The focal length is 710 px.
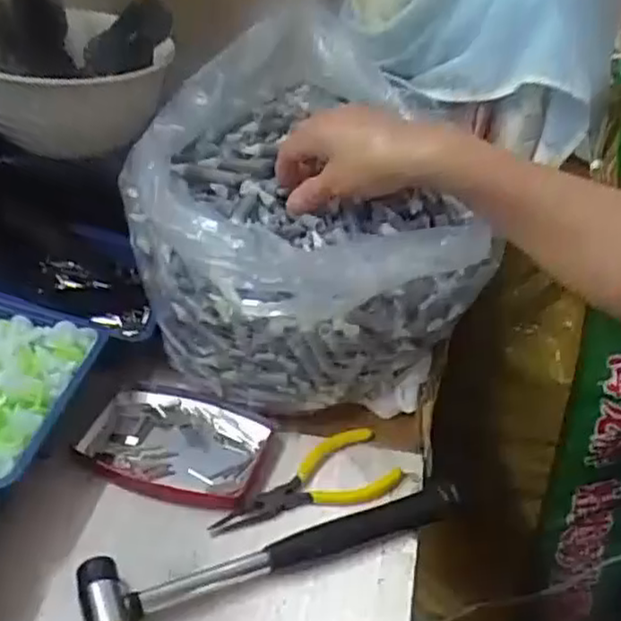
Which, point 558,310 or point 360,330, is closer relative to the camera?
point 360,330

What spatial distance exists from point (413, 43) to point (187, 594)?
16.69 inches

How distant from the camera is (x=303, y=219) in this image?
0.502 meters

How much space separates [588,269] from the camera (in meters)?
0.453

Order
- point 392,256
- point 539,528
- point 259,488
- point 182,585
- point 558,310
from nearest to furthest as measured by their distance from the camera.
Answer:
point 182,585 → point 392,256 → point 259,488 → point 558,310 → point 539,528

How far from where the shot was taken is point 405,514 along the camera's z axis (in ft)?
1.455

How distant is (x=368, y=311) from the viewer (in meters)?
0.438

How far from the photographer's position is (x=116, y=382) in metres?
0.510

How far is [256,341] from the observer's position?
1.473 feet

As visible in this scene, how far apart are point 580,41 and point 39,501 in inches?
17.76

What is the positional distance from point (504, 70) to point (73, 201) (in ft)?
1.140

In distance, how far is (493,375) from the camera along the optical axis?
0.589 meters

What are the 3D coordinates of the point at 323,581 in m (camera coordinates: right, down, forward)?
(0.007, 0.156, 0.408)

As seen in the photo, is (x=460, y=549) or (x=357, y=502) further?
(x=460, y=549)

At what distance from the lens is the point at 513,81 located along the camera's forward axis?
49.1 centimetres

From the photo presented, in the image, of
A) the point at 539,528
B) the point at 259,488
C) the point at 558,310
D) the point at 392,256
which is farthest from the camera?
the point at 539,528

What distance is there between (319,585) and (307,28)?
15.85 inches

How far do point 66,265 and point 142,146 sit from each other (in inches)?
5.53

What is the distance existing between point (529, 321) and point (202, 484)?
280 millimetres

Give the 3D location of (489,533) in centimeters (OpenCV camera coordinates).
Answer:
(17.0, 21.2, 67.3)

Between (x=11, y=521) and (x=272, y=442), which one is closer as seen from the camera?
(x=11, y=521)

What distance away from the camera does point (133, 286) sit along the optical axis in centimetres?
57.0

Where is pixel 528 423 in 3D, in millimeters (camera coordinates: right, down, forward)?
(182, 94, 592)
